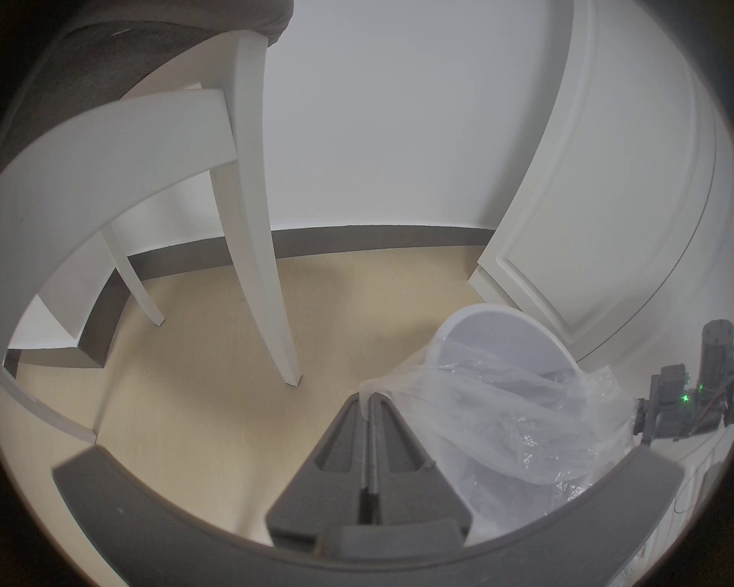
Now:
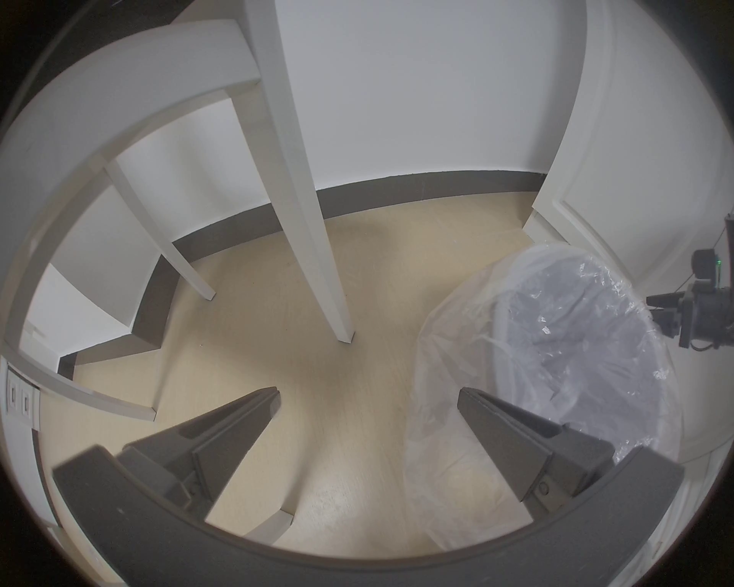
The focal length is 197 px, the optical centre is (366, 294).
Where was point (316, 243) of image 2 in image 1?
[270, 300]
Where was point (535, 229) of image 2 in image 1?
[479, 282]
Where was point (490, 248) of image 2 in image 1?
[436, 299]
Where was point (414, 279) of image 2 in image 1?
[363, 326]
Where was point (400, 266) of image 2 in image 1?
[350, 313]
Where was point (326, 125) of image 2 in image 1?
[297, 170]
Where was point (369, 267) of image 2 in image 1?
[320, 311]
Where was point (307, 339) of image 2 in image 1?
[254, 379]
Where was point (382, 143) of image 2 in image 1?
[346, 194]
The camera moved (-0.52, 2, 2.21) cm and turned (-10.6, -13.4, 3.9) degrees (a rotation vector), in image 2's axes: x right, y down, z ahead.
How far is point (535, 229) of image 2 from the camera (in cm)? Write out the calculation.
Match in image 1: (479, 282)
Lens distortion: too large to triangulate
Depth ≈ 44.6 cm
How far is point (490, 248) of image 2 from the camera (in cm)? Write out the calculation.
Match in image 1: (436, 299)
Lens distortion: too large to triangulate
Depth ≈ 45.4 cm
